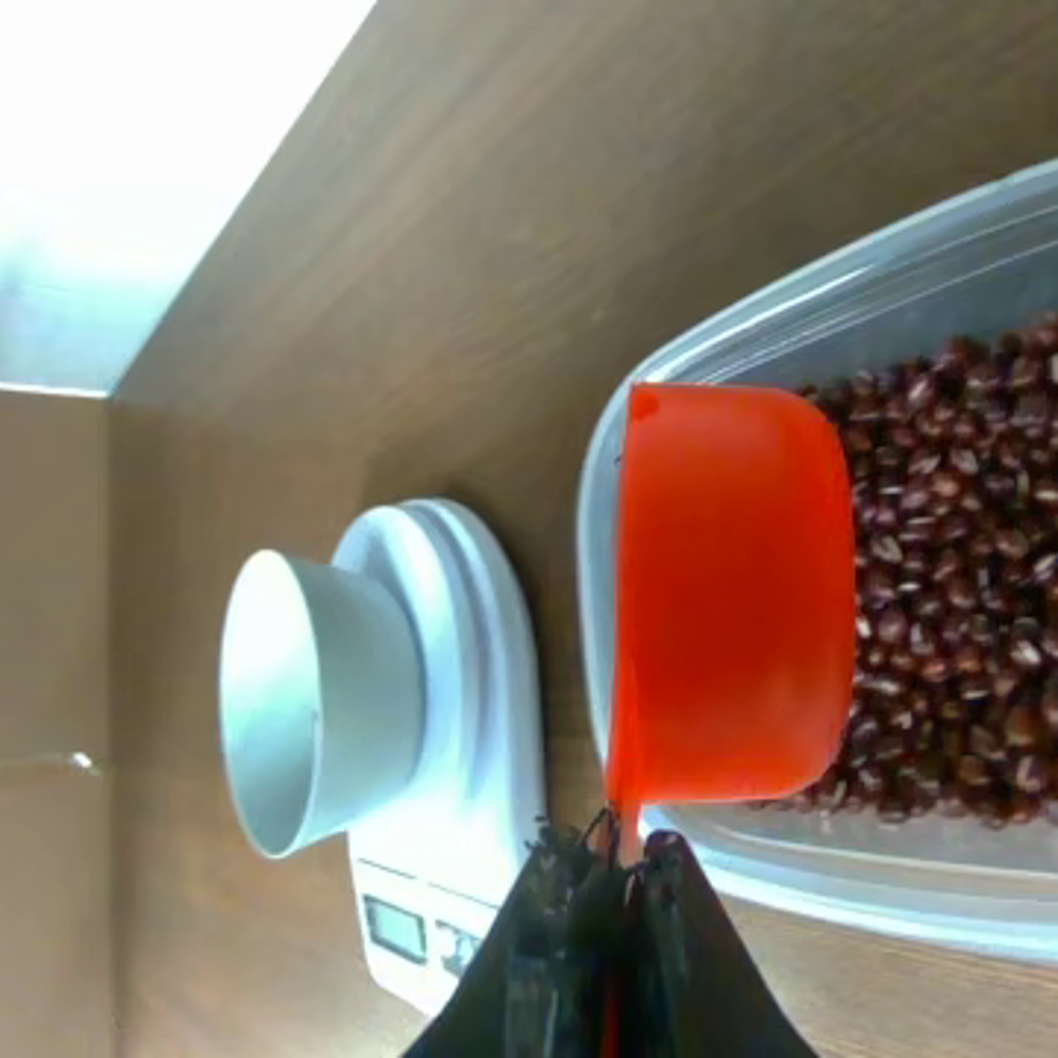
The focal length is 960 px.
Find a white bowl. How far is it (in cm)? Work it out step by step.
Position in the image: (321, 674)
Edges: (320, 565), (320, 839)
Span in pixels = 839 − 565 = 274 px
Actual span ≈ 10.0 cm
Distance from the camera = focal length × actual span / span in pixels = 960 × 10.0 / 274 = 35.0 cm
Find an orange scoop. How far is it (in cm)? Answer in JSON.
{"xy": [733, 677], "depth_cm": 9.1}
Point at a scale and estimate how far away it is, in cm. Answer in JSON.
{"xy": [439, 847], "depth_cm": 38.8}
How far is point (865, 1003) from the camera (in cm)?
25.2
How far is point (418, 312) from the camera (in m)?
0.473
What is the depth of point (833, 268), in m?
0.173
